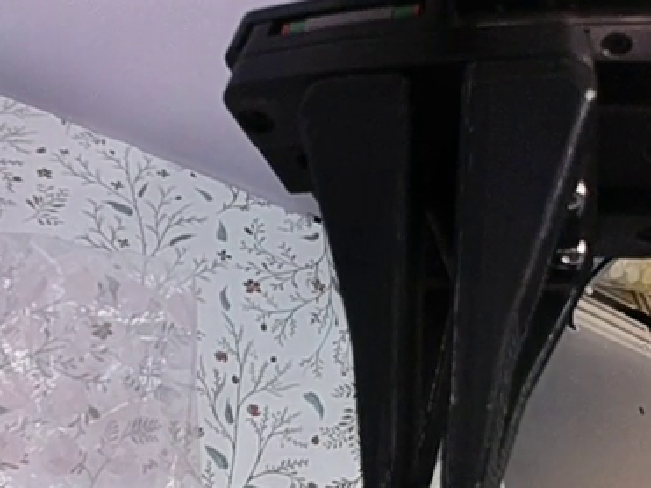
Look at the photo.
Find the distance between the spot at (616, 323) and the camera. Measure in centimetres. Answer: 85.5 centimetres or so.
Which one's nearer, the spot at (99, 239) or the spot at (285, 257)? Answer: The spot at (99, 239) is closest.
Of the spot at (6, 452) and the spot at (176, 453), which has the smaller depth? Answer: The spot at (6, 452) is closest.
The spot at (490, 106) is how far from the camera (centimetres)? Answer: I'd estimate 9.0 centimetres.
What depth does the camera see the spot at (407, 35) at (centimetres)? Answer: I'd estimate 10.3 centimetres.
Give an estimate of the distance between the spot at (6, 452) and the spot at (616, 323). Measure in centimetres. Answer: Just about 84.3 centimetres.
